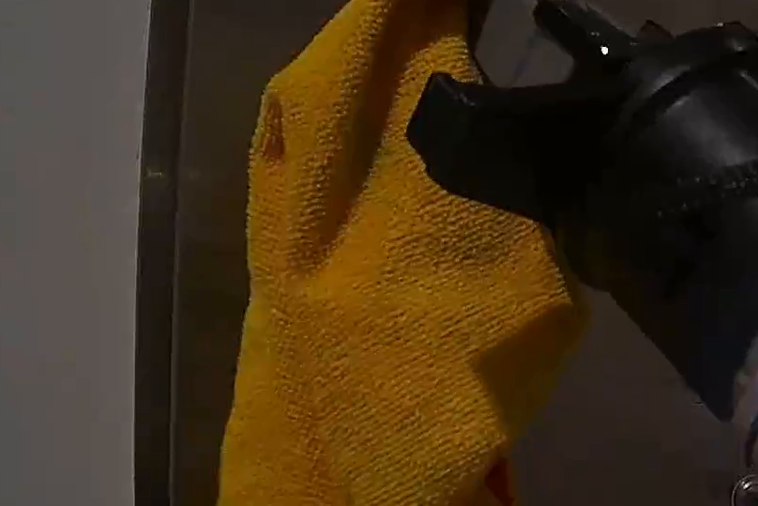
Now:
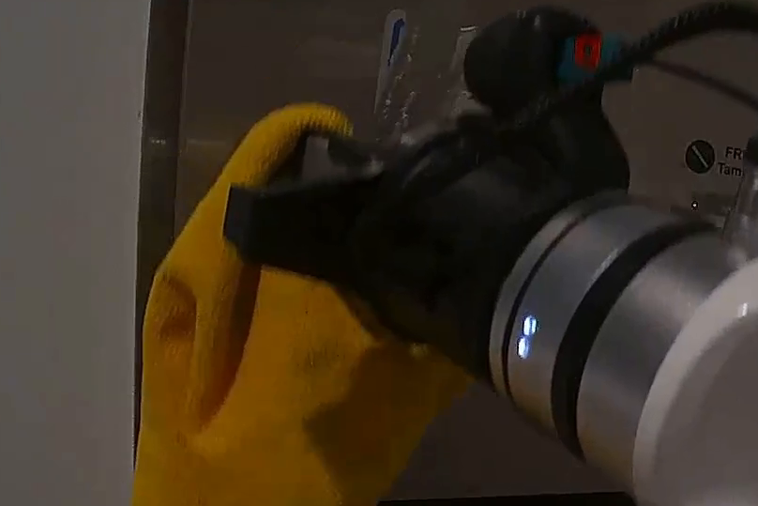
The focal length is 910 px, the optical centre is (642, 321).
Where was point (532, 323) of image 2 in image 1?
moved
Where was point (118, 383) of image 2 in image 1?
[118, 411]
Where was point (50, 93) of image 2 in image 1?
[51, 122]
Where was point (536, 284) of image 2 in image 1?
moved
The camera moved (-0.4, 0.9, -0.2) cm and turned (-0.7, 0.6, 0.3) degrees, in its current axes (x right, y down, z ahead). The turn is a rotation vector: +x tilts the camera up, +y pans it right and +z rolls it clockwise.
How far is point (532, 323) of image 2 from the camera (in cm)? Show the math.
In image 1: it moved, so can't triangulate
Depth by eye ~ 22.9 cm
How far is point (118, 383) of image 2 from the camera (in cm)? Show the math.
In image 1: (118, 411)
Lens distortion: too large to triangulate
Depth by eye ~ 38.8 cm
